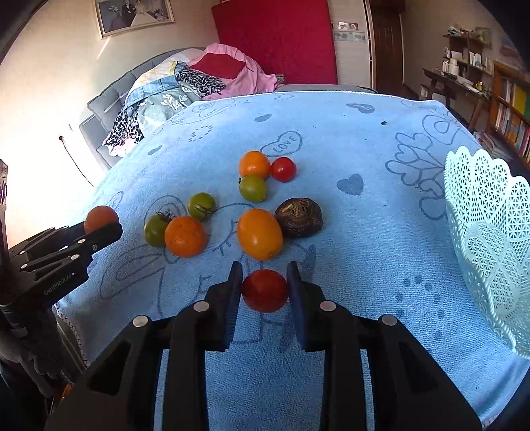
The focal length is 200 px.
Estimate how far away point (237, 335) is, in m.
0.128
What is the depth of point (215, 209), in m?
0.219
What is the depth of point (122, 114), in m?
1.179
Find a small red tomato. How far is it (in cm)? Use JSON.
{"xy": [264, 290], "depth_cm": 10.8}
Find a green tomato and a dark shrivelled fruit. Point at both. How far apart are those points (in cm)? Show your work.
Green tomato: at (201, 205), depth ≈ 19.7 cm
Dark shrivelled fruit: at (298, 216), depth ≈ 16.5 cm
Offset across the image ≈ 9.1 cm
Depth offset = 19.7 - 16.5 = 3.2 cm
Distance = √(offset across the image² + depth offset²) = √(9.1² + 3.2²) = 9.6 cm
